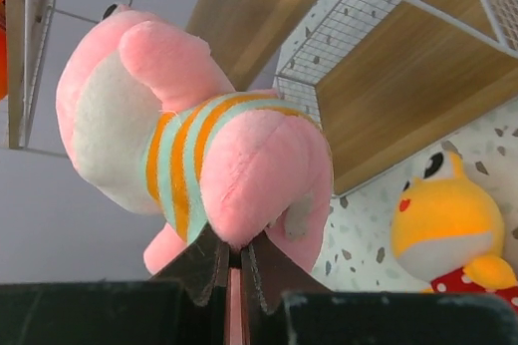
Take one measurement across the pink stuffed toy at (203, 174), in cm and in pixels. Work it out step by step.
True size ≈ 13.6 cm
Edges: (63, 75), (317, 256)
Size in pixels = √((317 - 63)² + (256 - 75)²) = 312 px
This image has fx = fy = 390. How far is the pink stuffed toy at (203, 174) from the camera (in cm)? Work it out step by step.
Depth = focal length · true size / size in pixels = 390 · 13.6 / 312 = 17.0 cm
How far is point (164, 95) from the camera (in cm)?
15.8
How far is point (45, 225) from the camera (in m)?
0.717
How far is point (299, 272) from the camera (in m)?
0.085
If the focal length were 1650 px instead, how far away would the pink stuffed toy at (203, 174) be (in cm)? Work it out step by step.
Depth = focal length · true size / size in pixels = 1650 · 13.6 / 312 = 71.9 cm
